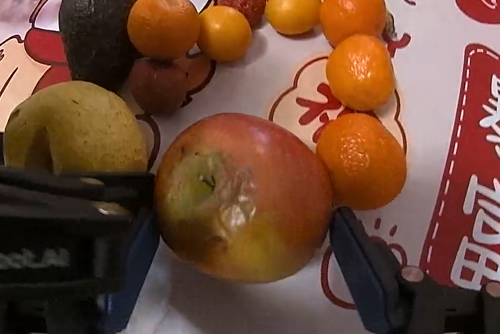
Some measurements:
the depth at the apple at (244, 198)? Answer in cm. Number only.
9.1
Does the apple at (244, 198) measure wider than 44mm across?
yep
